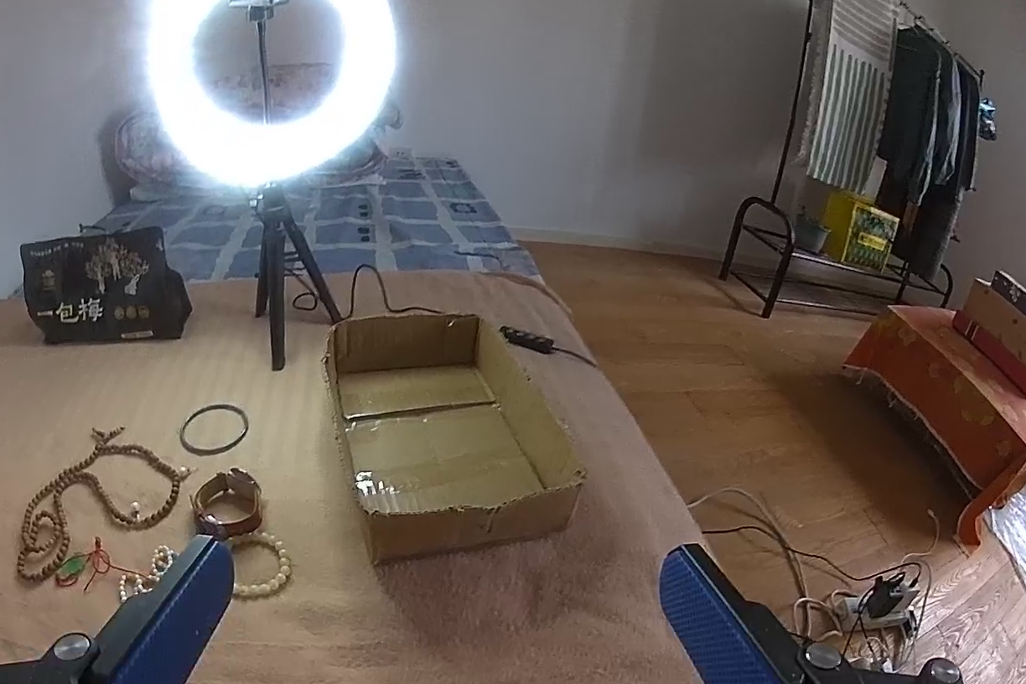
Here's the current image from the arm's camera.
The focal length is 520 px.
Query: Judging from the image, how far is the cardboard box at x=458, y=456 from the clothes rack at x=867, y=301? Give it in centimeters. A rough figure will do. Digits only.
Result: 269
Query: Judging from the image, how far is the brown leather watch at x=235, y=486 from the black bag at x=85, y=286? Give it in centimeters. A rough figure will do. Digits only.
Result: 39
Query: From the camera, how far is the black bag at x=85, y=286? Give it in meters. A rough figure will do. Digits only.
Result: 0.54
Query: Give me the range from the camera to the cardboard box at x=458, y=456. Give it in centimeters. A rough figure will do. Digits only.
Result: 46
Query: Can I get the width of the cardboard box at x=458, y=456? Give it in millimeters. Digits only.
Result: 186
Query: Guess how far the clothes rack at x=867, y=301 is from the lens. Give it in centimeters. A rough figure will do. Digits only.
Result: 195
